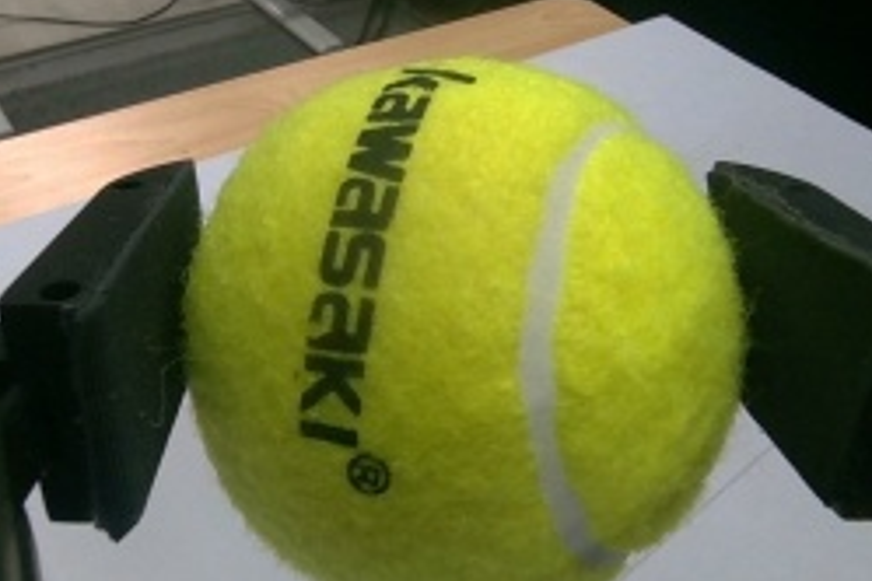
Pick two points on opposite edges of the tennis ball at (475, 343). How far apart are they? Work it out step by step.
Actual size ≈ 6.6 cm
Opposite edges: (190, 343), (740, 343)
Size in pixels = 740 - 190 = 550 px
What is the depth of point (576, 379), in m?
0.077
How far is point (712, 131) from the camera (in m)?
0.522
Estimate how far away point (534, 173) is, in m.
0.081
